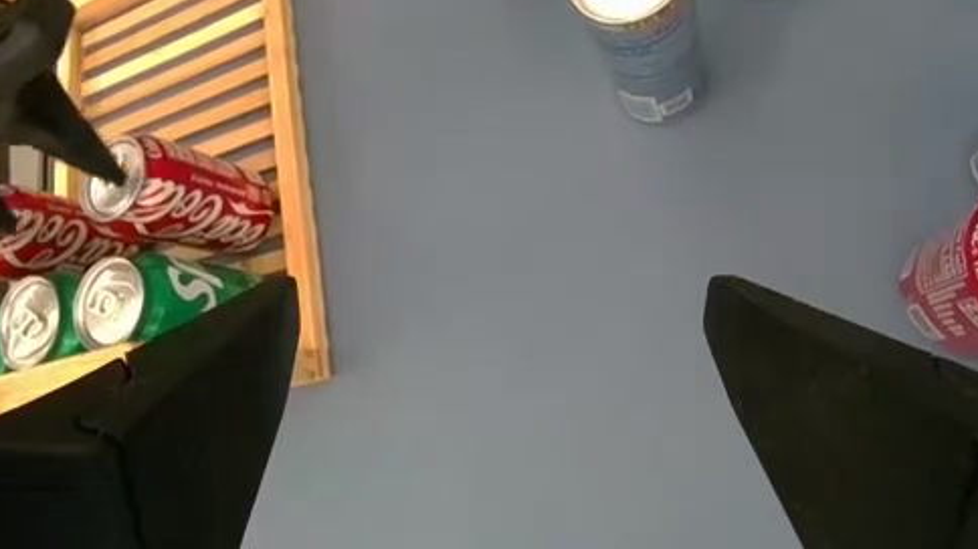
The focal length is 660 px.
<question>So is the red can located at (x=174, y=196) left of the fingers, or right of them? Answer in JSON.</question>
<answer>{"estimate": "left"}</answer>
<question>Tell me how far into the scene the red can located at (x=174, y=196) sits, measured from the camera. Report lengths in cm. Answer in JSON.</question>
<answer>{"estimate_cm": 39.2}</answer>
